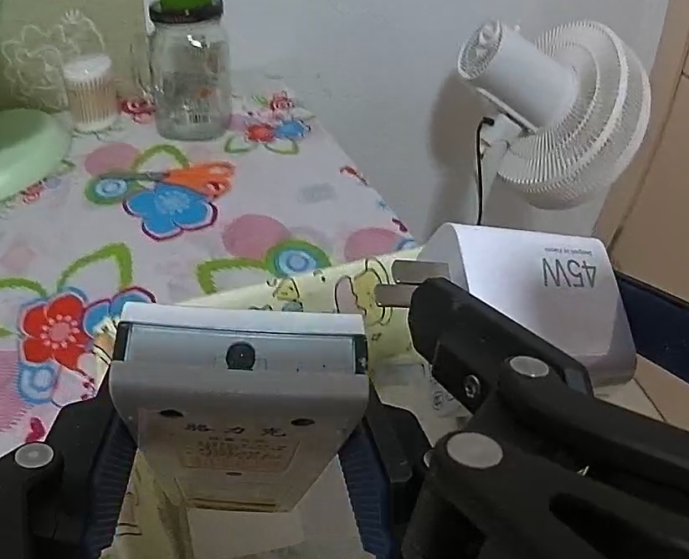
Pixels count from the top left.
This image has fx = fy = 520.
[INFO] lens-to-point at (392, 319) distance: 27.9 cm
[INFO] the point at (4, 15) distance to camera: 42.2 cm
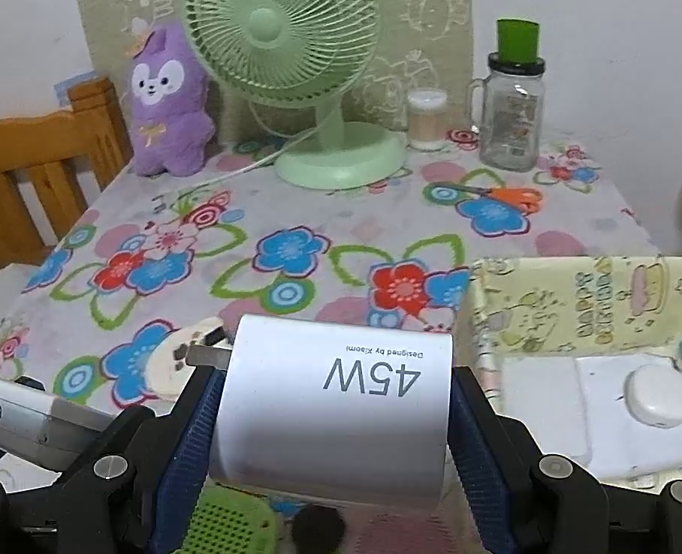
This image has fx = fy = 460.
[INFO] lens-to-point at (369, 525) distance: 24.5 cm
[INFO] the point at (368, 386) distance to camera: 10.6 cm
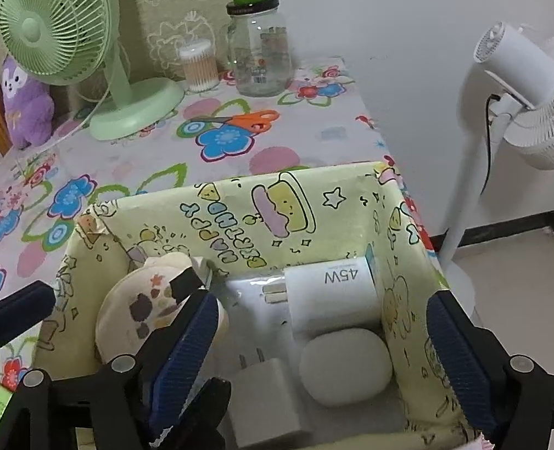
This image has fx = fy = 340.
[INFO] lens-to-point at (373, 243) distance: 20.0 cm
[INFO] the point at (364, 329) distance to camera: 19.4 cm
